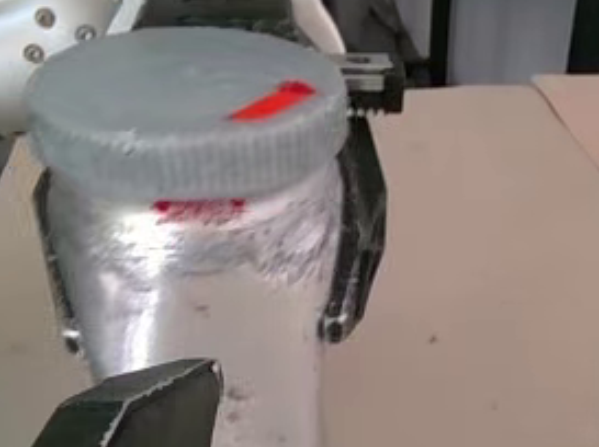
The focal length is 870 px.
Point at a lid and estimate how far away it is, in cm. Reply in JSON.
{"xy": [150, 115], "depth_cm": 12.7}
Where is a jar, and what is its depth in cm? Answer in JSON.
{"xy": [189, 198], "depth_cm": 12.7}
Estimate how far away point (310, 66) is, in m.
0.149
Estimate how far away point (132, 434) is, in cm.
7.6
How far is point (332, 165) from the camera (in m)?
0.144
